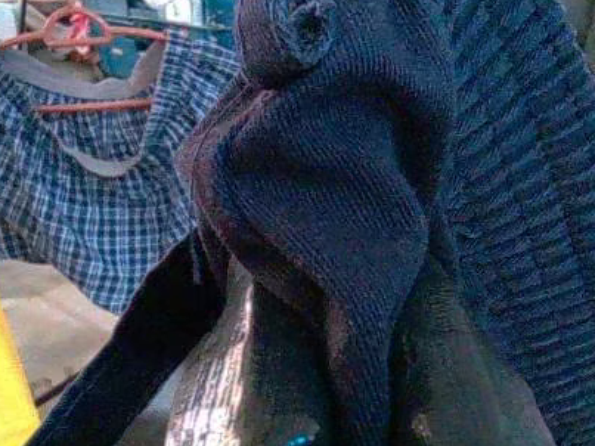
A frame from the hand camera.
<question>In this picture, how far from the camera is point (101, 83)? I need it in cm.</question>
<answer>About 68.0 cm</answer>
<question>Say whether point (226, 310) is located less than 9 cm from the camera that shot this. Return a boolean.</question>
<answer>True</answer>
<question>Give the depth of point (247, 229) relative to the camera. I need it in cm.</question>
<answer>About 6.6 cm</answer>
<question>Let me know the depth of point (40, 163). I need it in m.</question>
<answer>About 0.684 m</answer>
